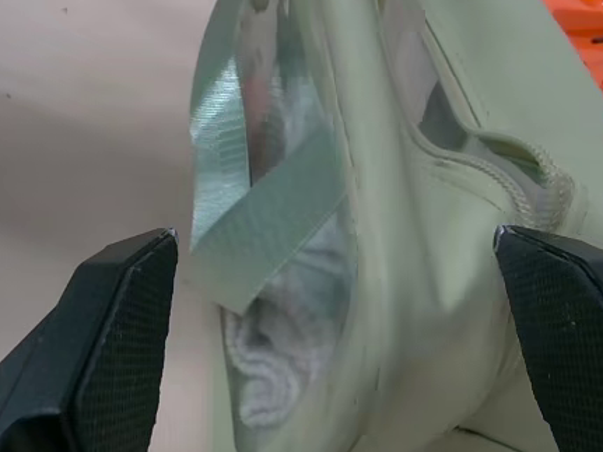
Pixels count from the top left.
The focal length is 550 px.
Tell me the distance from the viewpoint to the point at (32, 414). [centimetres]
5.8cm
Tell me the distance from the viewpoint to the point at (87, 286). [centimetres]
7.4cm
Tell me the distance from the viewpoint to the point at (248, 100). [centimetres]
21.2cm
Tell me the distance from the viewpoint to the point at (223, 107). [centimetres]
21.6cm
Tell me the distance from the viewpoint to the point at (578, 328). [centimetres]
7.8cm
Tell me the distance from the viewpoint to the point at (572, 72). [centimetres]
14.2cm
